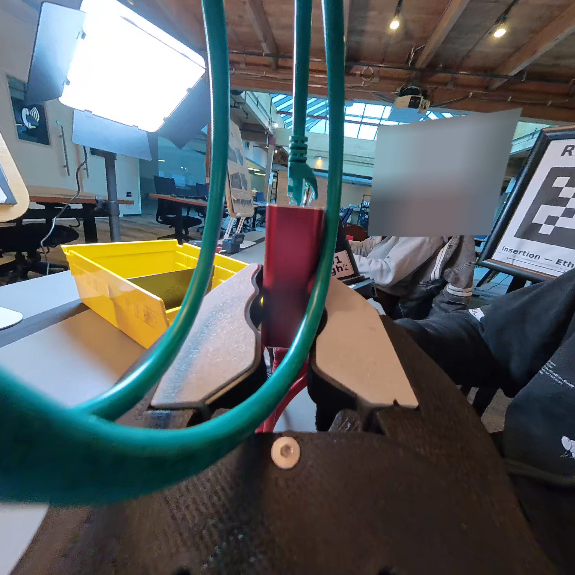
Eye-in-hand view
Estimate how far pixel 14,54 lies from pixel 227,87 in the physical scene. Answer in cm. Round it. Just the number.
586

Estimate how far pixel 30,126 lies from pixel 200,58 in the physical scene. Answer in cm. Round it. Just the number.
523

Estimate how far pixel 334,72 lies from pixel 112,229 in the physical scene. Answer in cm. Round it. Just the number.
83

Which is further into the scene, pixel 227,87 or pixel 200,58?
pixel 200,58

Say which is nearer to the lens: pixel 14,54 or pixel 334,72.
pixel 334,72

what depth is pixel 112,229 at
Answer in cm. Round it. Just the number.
71

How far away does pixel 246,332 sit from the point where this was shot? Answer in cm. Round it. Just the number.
8

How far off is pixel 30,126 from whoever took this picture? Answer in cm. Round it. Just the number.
363

